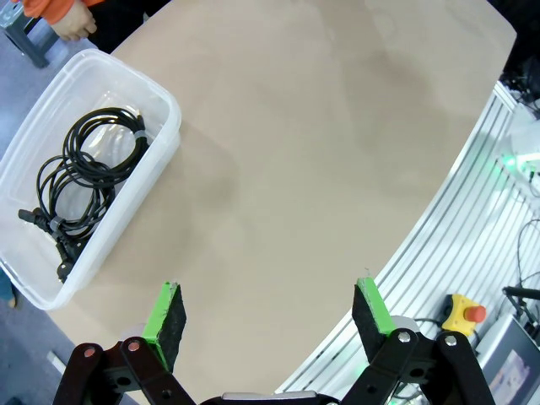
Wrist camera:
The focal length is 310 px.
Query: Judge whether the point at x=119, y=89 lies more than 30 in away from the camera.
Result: No
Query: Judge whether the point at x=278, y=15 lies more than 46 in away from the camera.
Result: No
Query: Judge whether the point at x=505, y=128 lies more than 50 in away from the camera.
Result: No
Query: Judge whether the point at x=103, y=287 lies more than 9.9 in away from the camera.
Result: Yes
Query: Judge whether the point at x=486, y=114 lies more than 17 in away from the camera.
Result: Yes
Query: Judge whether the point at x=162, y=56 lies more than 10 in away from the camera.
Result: Yes
